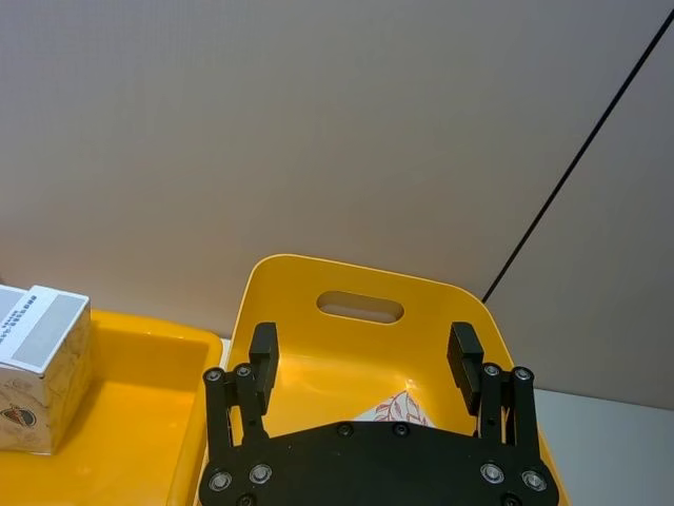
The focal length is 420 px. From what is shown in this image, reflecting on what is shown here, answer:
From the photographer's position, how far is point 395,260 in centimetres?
34.9

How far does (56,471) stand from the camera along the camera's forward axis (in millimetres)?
279

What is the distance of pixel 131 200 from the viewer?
311 mm

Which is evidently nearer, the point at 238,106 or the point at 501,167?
the point at 238,106

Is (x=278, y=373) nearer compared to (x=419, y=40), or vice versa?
(x=419, y=40)

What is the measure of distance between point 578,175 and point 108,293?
1.307ft

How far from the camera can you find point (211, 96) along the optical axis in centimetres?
26.3

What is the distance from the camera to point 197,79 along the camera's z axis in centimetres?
25.6

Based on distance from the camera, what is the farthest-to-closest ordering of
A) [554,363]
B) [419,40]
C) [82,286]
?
[554,363] → [82,286] → [419,40]

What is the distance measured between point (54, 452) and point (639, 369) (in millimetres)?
545

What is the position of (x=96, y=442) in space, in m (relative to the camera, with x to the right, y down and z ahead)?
(-0.177, 0.138, 0.298)

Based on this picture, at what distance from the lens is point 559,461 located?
0.395m

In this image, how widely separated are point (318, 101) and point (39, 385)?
0.235m

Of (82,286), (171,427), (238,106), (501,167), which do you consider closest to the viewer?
(238,106)

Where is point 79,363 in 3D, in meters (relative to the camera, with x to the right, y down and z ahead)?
(-0.179, 0.076, 0.282)

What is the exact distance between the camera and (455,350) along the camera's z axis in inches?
6.36

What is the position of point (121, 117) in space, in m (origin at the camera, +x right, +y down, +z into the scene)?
(-0.143, -0.089, 0.271)

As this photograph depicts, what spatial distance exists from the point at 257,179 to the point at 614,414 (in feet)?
1.530

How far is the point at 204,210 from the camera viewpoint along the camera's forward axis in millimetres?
316

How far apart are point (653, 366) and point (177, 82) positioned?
1.724 feet

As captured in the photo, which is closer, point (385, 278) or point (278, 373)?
point (385, 278)

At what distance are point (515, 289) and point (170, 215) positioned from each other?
0.981 feet

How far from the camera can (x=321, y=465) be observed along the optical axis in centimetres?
11.0
